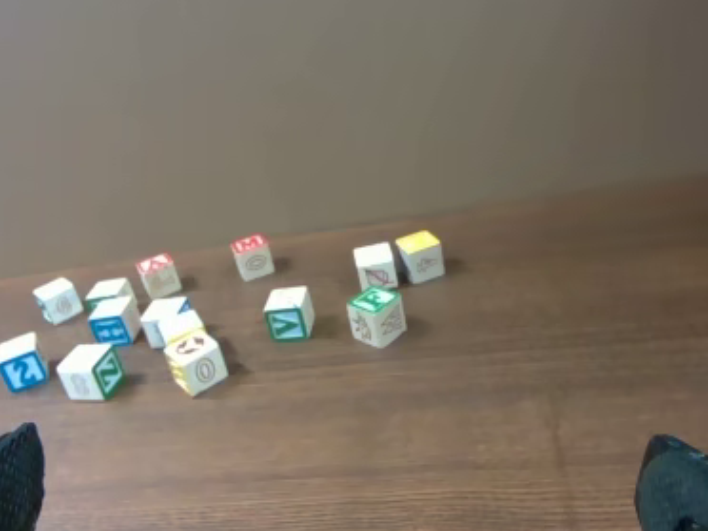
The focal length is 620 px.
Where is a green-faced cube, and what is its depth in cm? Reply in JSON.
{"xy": [373, 309], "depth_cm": 43.3}
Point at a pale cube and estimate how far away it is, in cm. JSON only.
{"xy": [196, 356], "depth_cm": 42.1}
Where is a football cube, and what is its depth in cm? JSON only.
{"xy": [90, 370], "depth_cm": 43.5}
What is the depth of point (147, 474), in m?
0.369
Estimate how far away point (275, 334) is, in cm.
47.1
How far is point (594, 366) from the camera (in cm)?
37.5
